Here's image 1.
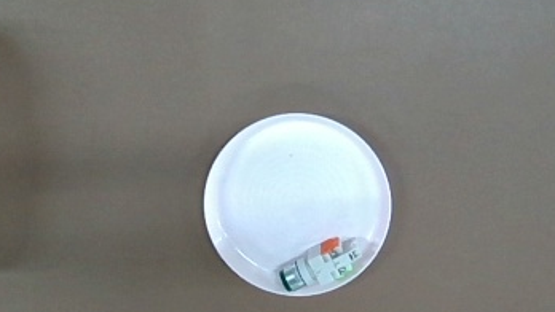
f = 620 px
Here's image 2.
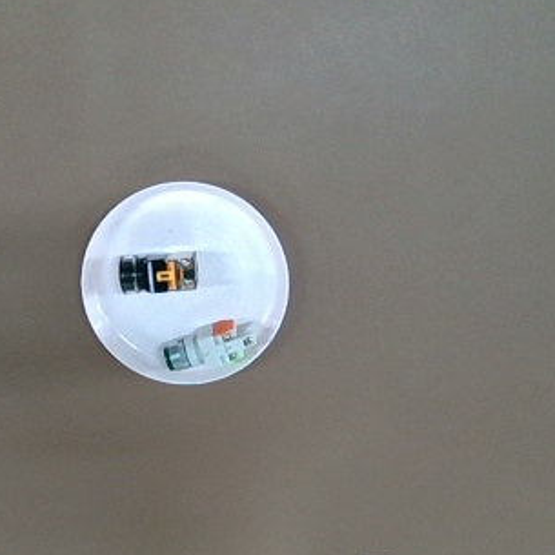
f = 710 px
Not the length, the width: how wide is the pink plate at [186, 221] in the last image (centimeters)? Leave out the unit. 18.6
